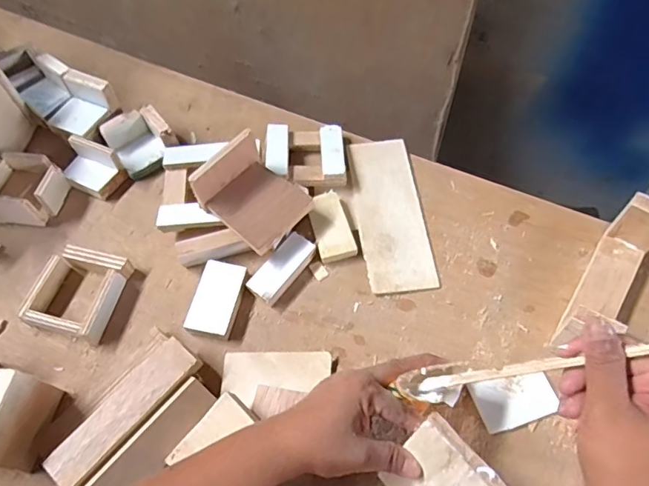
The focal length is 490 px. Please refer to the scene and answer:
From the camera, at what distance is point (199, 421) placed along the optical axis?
0.424 meters

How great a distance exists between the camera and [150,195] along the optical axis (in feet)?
1.918

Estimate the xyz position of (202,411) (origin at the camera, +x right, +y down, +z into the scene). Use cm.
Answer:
(-10.6, 14.6, 42.8)

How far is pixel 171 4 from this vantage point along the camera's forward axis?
2.716ft

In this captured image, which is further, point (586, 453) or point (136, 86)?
point (136, 86)

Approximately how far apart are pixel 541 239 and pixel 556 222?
3.1 cm

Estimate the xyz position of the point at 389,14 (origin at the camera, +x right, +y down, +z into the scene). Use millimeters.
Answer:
(92, -322, 697)

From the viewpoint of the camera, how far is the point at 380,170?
57.9 centimetres

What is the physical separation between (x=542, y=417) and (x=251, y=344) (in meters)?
0.275

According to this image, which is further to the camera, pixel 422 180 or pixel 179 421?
pixel 422 180

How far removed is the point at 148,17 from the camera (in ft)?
2.825

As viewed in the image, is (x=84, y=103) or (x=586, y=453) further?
(x=84, y=103)

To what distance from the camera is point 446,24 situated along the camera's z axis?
685 millimetres

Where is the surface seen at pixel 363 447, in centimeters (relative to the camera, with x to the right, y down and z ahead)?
(2.9, 15.2, 36.9)

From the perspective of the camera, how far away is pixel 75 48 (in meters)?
0.732

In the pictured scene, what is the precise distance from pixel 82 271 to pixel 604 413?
0.505 metres

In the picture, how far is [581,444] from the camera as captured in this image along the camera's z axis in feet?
0.962

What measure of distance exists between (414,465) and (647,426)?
0.173m

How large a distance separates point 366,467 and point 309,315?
0.549 ft

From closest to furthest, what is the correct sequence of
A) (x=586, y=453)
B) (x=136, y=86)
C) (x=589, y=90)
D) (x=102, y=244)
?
(x=586, y=453) → (x=102, y=244) → (x=136, y=86) → (x=589, y=90)

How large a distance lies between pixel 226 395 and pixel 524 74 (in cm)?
67.7

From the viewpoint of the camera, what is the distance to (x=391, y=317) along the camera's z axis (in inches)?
19.50

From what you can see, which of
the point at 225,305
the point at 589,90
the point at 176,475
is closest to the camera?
the point at 176,475
